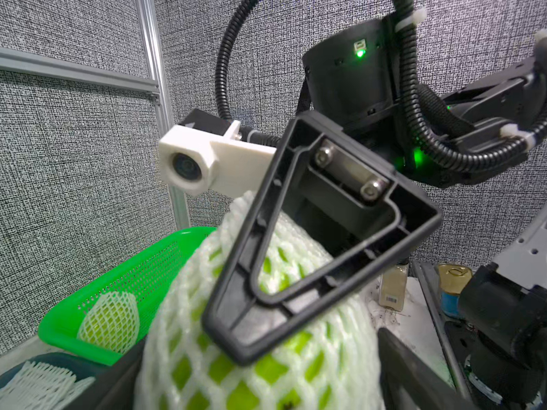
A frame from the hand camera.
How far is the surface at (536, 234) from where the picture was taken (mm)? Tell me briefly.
From the viewpoint of this photo, the surface at (536, 234) is 250 mm away.
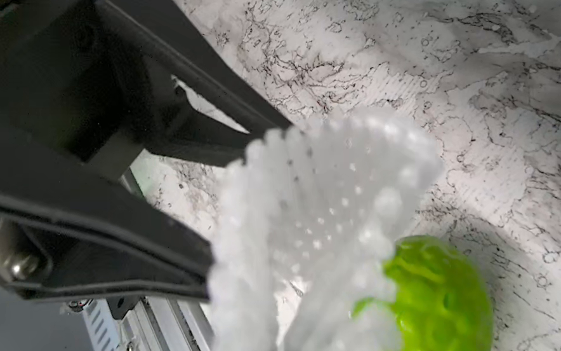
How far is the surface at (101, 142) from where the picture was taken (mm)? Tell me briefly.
From the viewpoint of this photo, the surface at (101, 142) is 146 mm away.
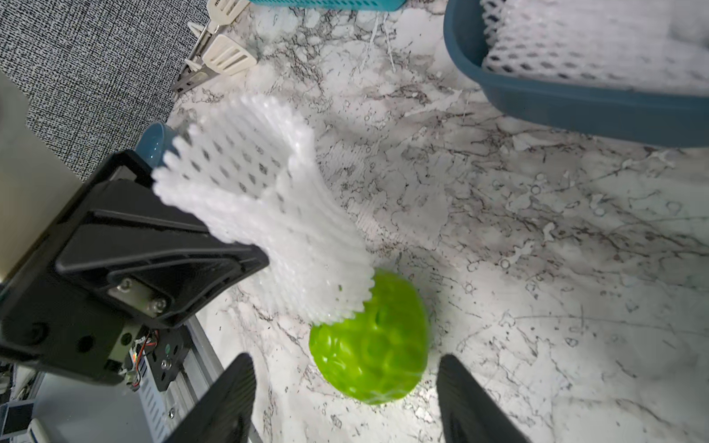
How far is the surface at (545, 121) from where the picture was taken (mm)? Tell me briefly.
From the viewpoint of this photo, the surface at (545, 121) is 183 mm away.
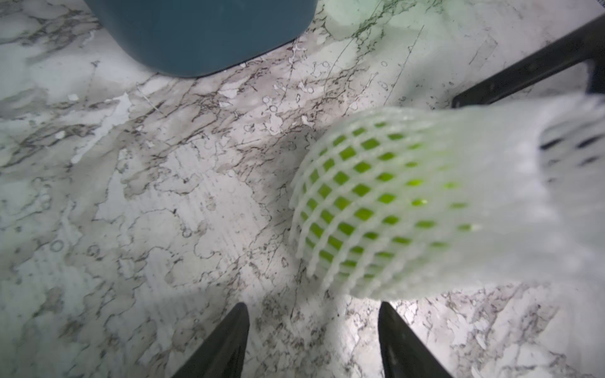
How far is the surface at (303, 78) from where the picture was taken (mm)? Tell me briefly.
From the viewpoint of this photo, the surface at (303, 78) is 158 mm away.
